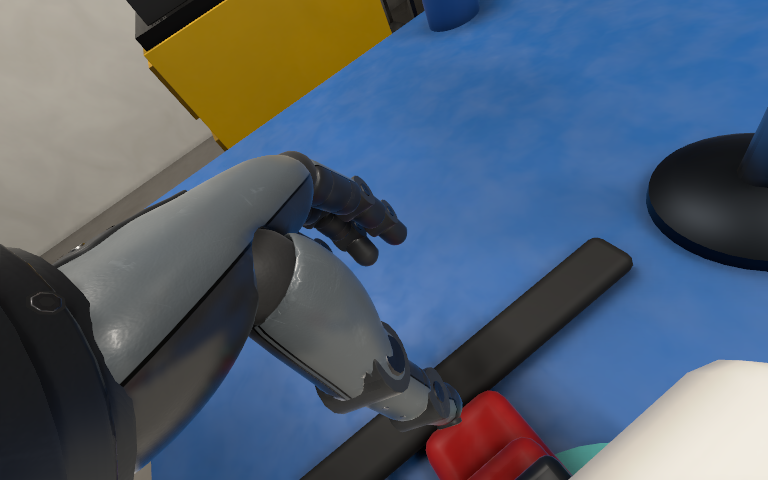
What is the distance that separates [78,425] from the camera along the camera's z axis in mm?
44

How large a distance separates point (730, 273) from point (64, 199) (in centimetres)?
351.4

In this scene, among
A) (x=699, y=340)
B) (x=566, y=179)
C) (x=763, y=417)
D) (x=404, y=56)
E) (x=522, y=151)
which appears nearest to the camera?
(x=763, y=417)

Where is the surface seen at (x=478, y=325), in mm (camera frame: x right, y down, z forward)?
(74, 67, 278)

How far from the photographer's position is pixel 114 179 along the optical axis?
2681mm

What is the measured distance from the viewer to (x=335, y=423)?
274mm

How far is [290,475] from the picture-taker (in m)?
0.264

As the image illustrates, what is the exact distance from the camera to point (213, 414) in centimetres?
32.2

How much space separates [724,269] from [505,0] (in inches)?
21.60

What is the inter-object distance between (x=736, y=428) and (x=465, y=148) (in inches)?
13.33

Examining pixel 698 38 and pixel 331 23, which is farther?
pixel 331 23

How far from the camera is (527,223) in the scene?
1.037ft

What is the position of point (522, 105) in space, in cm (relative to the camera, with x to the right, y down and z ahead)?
(16.3, -15.8, 41.4)

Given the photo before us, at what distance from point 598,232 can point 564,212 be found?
0.033 metres

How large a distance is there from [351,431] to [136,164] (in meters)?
3.151

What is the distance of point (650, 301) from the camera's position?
24.2 centimetres

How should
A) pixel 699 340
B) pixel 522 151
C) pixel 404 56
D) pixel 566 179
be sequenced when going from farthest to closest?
pixel 404 56
pixel 522 151
pixel 566 179
pixel 699 340

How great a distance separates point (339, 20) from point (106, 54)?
2.228 meters

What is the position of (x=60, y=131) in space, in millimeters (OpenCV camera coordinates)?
(-2180, -731, 2375)

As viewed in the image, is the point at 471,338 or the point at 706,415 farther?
the point at 471,338

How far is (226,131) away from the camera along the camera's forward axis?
95.7 cm

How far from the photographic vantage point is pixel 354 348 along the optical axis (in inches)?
3.73

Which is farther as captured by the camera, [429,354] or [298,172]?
[429,354]
